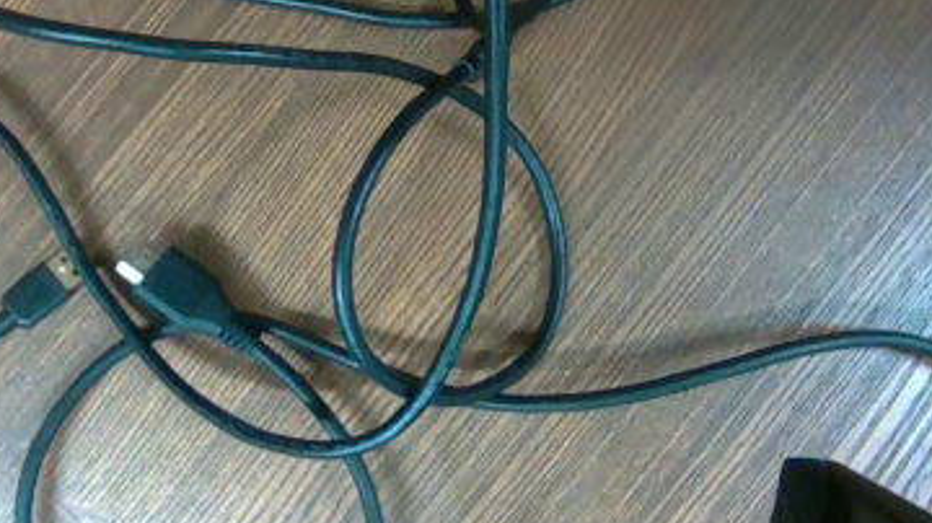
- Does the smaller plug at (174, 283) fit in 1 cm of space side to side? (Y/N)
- N
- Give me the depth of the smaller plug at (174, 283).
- Approx. 276 mm
